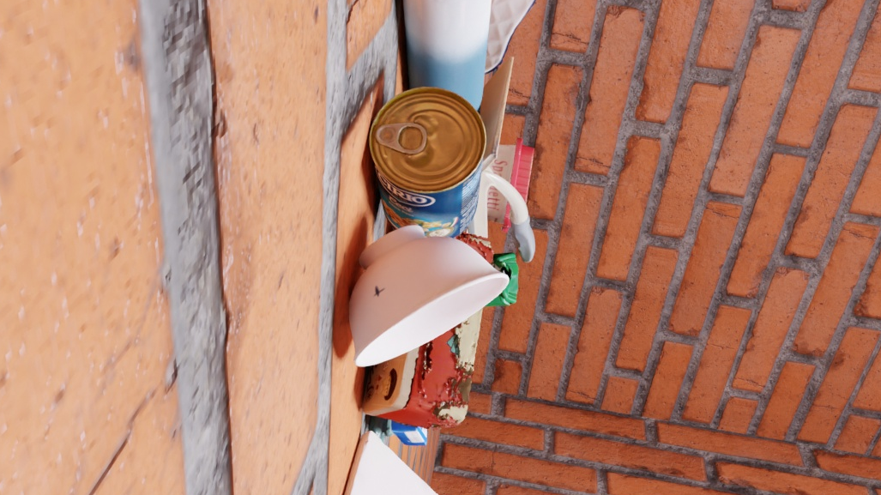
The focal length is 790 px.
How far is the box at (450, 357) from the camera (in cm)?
68.4
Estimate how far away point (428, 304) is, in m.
0.505
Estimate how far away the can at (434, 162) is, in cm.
55.6
